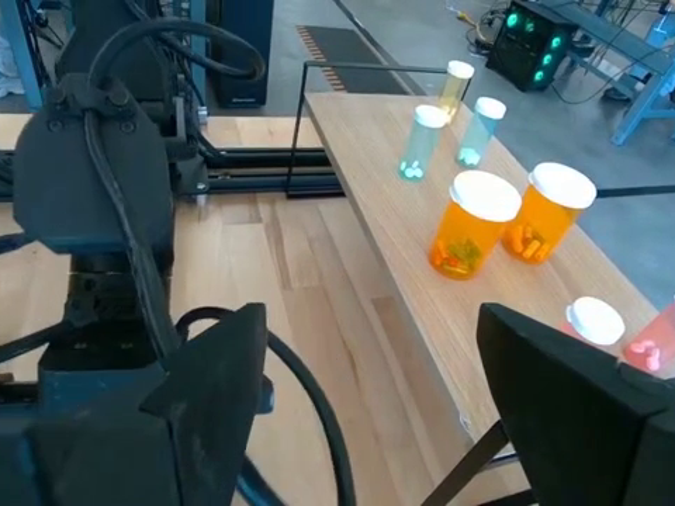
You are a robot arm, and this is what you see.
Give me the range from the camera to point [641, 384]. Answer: Point [641, 384] sits about 6.8 cm away.
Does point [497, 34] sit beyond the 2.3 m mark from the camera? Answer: Yes.
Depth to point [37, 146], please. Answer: 19.1 cm, roughly.
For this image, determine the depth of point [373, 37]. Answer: Point [373, 37] sits about 351.7 cm away.
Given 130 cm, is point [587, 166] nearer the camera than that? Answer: No.
